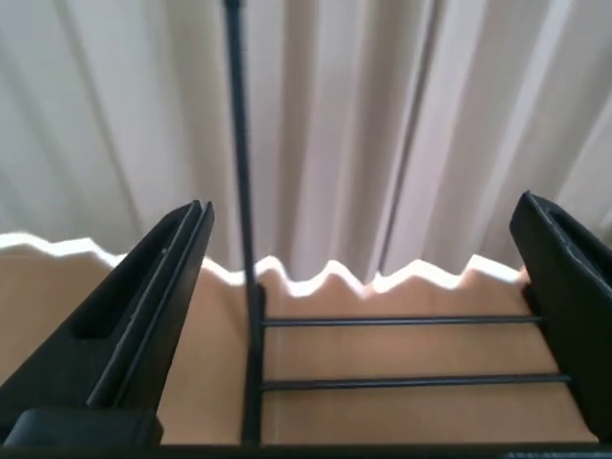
Query: Is point (x=485, y=409) farther from the camera than point (x=61, y=190)? (Y/N)
Result: N.
Query: What's the range from the camera to point (x=323, y=390)? In centimeters, please. A rough figure will do. Number only.
Result: 92
Query: Along the viewing direction, how far away is point (x=443, y=430)? In centimeters, please. A rough figure will do. Number only.
Result: 86
Query: What distance separates point (x=269, y=59) from the camera? In centimeters, please. A rough figure will do. Number only.
Result: 79
Query: What depth would a depth sensor at the camera report for point (x=611, y=64)? In centimeters, please. A rough figure will do. Number only.
Result: 78
Query: In three-dimensional space, how far apart are point (x=611, y=64) and point (x=485, y=409)? In centimeters, please. A rough figure will do. Number only.
Result: 76
Query: Where along the depth axis is point (x=418, y=411), counting from the camera? In centimeters, please. A rough figure will do. Number only.
Result: 89
Query: Point (x=323, y=390) from point (x=269, y=59), distance? In centimeters, please. A rough figure will do. Number only.
Result: 70
